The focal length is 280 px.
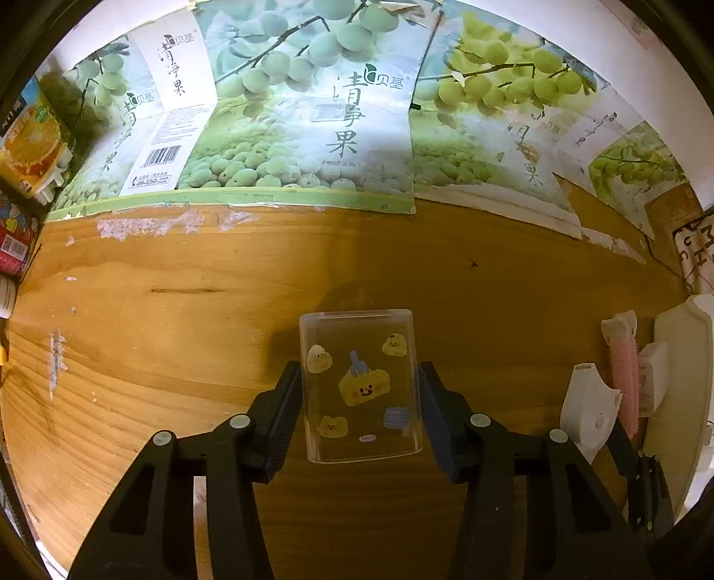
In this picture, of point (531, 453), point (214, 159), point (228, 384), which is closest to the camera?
point (531, 453)

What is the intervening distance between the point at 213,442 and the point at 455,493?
0.415 ft

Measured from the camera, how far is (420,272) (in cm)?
14.3

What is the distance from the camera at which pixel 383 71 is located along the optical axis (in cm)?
14.6

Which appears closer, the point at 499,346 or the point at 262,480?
the point at 262,480

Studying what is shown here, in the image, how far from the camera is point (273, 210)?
0.466 ft

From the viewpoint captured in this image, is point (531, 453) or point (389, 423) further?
point (389, 423)

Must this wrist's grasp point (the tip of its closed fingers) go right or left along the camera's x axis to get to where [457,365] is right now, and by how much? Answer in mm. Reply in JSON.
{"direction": "right", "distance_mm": 52}

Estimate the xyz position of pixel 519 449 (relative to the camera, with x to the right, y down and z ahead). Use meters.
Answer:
(0.049, 0.046, 0.064)

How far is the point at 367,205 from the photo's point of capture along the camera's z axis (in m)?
0.148

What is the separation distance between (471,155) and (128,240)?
24.4 cm

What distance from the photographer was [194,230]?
0.442ft

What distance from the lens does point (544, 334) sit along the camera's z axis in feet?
0.469

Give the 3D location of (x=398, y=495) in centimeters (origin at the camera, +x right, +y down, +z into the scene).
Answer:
(2.1, 10.1, 11.4)

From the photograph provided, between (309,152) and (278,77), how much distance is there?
0.078 meters

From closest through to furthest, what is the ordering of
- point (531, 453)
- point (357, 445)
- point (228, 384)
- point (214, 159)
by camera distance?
point (531, 453) → point (357, 445) → point (228, 384) → point (214, 159)

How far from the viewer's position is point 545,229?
0.163 metres

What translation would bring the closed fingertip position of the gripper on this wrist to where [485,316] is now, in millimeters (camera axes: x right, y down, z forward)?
(71, -24, 10)

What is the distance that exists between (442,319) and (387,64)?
0.176 meters

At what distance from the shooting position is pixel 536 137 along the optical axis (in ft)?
0.592

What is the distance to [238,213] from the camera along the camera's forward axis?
0.459 ft

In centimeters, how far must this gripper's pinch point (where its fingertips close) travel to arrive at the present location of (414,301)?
4.5

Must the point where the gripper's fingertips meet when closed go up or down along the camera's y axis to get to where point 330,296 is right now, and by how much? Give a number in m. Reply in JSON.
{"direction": "up", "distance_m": 0.036}

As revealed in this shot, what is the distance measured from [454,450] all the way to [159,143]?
26.0 centimetres

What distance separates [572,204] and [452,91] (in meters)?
0.139

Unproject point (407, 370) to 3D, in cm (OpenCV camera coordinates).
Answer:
(1.9, 2.8, 10.5)

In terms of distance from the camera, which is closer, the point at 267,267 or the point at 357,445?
the point at 357,445
